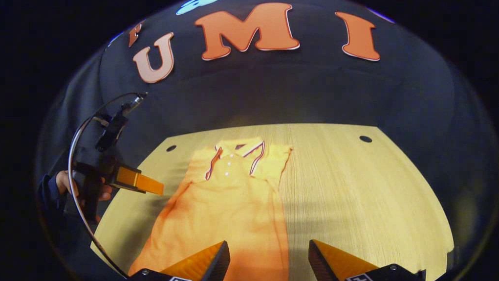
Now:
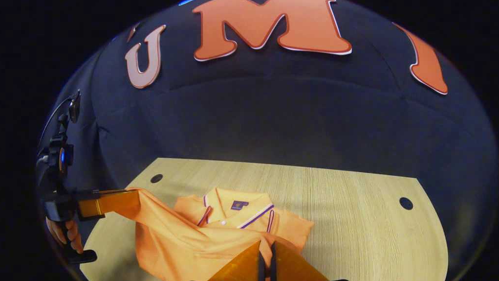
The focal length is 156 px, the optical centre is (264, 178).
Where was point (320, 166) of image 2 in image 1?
[294, 122]
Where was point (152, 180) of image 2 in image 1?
[167, 150]
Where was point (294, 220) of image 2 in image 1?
[279, 147]
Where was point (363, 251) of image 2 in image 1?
[332, 161]
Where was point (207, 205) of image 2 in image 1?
[218, 149]
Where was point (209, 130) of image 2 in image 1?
[212, 106]
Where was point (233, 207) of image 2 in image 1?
[236, 148]
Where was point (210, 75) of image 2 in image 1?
[212, 68]
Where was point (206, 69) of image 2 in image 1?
[209, 64]
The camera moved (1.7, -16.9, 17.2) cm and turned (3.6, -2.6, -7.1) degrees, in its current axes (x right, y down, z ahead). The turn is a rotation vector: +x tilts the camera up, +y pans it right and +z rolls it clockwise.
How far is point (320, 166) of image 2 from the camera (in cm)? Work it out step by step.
Same point in image 1: (294, 122)
Lens distortion: too large to triangulate
Depth ≈ 45.9 cm
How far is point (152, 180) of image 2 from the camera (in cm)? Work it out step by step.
Same point in image 1: (167, 150)
Lens distortion: too large to triangulate
Depth ≈ 46.5 cm
